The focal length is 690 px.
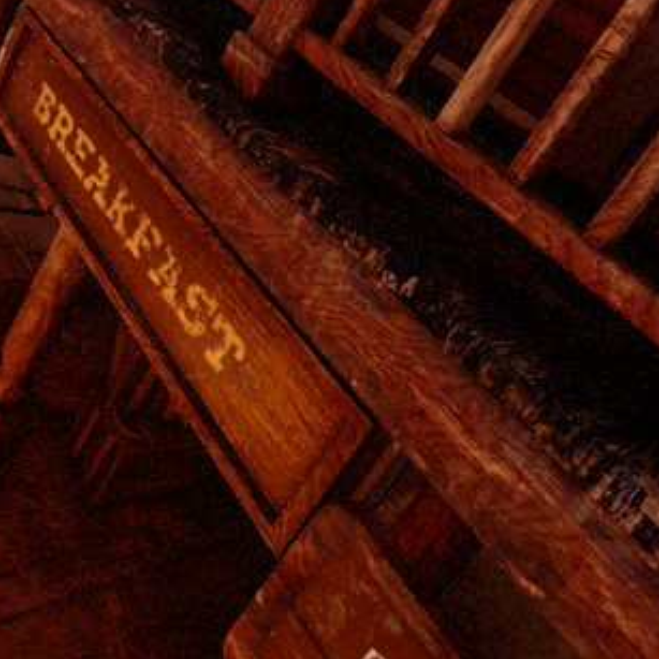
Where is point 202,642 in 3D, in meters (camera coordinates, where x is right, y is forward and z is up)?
(-0.85, 5.17, -2.08)

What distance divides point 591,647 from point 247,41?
146 cm

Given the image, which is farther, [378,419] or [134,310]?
[134,310]

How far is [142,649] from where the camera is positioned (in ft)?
16.1

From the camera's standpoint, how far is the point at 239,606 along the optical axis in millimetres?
5547

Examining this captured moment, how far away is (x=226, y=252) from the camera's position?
1634 mm

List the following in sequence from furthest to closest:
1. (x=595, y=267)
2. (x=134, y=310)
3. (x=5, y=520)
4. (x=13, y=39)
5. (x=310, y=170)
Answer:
(x=5, y=520) > (x=13, y=39) > (x=134, y=310) > (x=310, y=170) > (x=595, y=267)

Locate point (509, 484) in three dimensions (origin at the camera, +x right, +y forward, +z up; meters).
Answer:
(0.30, 1.17, -0.24)

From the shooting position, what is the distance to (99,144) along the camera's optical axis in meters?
2.00

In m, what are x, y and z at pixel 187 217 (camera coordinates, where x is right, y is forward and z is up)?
(-0.36, 1.72, 0.29)

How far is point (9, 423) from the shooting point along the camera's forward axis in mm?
3501

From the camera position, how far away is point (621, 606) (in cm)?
107

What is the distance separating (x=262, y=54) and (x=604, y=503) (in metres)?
1.25

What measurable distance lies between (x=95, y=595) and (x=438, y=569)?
12.3 feet

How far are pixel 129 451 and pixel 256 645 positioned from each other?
3.94 meters

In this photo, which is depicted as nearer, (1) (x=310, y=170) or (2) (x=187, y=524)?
(1) (x=310, y=170)

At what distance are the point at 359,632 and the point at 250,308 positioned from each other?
2.27 feet

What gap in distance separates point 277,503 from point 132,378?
401 centimetres

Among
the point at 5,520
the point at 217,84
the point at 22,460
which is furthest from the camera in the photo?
the point at 22,460

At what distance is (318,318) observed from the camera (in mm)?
1410

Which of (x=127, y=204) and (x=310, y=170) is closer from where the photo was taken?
(x=310, y=170)

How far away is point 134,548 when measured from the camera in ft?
17.9

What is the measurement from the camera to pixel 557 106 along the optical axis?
1.23 meters
